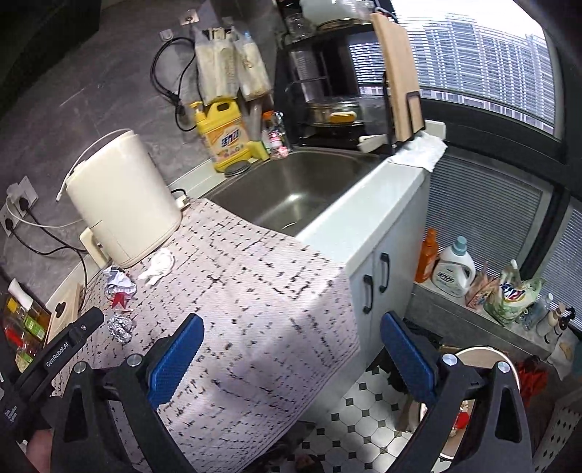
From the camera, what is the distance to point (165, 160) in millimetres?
566

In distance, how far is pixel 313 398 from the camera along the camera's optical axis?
1.303ft

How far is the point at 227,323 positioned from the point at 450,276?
0.785 metres

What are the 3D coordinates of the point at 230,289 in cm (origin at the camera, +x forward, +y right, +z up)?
(29.0, -8.2, -5.4)

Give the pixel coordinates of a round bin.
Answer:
(469, 404)

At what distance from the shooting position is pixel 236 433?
0.239 metres

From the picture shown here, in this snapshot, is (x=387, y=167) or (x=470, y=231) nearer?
(x=387, y=167)

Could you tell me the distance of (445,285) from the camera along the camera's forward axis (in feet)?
2.328

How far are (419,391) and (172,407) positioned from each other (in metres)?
0.254

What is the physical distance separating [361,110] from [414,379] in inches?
22.04

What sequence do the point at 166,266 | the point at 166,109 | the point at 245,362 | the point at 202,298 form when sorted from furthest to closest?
the point at 166,109 > the point at 166,266 > the point at 202,298 > the point at 245,362

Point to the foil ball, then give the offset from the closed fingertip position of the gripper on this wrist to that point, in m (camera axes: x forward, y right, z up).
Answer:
[121, 328], offset (0.129, -0.265, -0.085)

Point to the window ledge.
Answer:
[449,301]

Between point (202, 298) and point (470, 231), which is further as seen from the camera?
point (470, 231)

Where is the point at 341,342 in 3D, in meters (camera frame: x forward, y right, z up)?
(0.358, 0.088, -0.161)

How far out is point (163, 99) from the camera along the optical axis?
1.540ft

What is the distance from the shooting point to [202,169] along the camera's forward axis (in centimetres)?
64.9

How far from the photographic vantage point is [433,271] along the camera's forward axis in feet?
2.530

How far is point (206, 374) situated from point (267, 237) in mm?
217

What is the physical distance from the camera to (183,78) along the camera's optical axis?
47.3 centimetres
